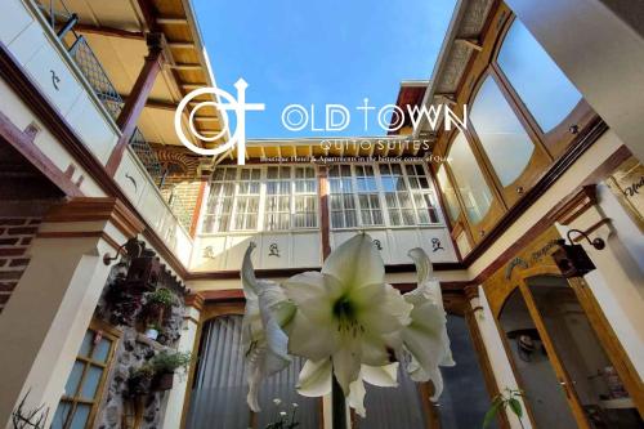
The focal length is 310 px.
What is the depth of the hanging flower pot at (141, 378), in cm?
320.3
